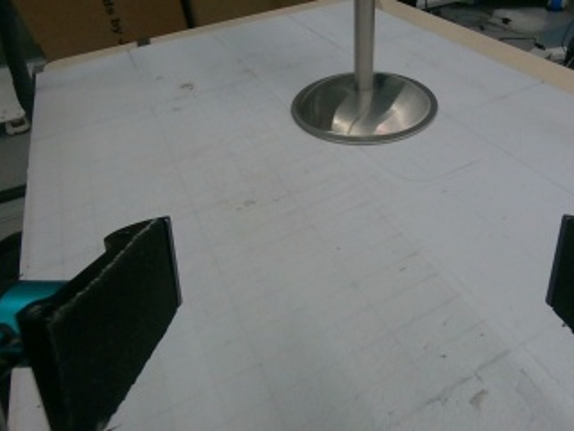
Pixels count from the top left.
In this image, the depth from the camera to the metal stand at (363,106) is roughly 37.4 centimeters.
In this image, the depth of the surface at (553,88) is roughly 37.7 centimeters.
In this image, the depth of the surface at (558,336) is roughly 19.4 centimeters.
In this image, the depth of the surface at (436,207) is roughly 27.6 centimeters.
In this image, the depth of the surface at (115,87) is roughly 49.1 centimeters.
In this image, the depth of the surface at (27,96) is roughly 49.6 centimeters.
